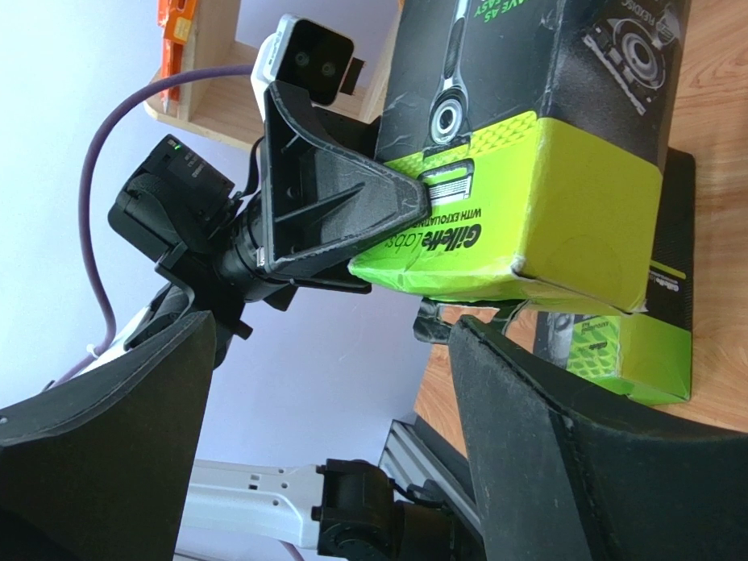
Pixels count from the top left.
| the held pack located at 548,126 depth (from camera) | 14.1 cm |
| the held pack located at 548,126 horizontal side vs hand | right |
